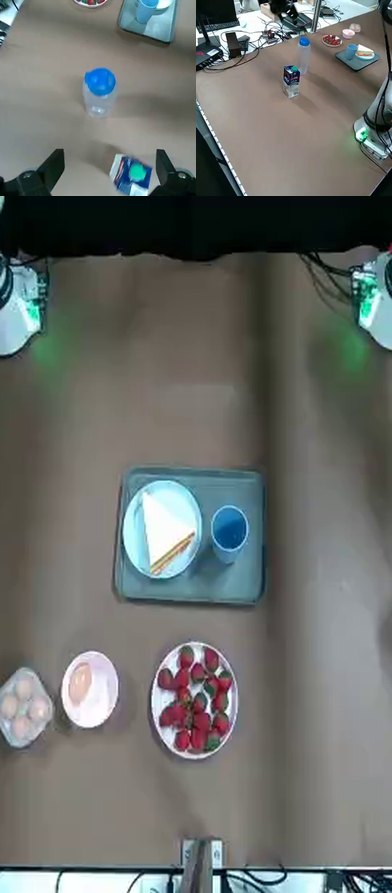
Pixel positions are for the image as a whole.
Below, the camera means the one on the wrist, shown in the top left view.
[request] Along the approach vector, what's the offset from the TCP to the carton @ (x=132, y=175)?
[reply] 176 millimetres.
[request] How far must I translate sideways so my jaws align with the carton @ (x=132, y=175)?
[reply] Right: 33 millimetres.
